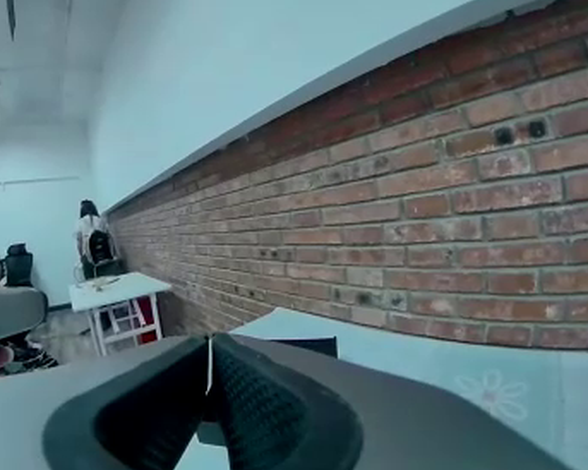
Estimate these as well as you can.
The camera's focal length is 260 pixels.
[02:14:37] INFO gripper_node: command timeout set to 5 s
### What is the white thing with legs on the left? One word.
Table

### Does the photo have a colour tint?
Yes, it has a cool, bluish-green tint.

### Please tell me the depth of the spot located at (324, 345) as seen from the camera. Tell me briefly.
0.56 metres or so.

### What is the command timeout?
5 s

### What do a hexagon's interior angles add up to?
The interior angles of a simple hexagon add up to 720 degrees.

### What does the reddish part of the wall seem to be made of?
It seems to be made of bricks with mortar between them.

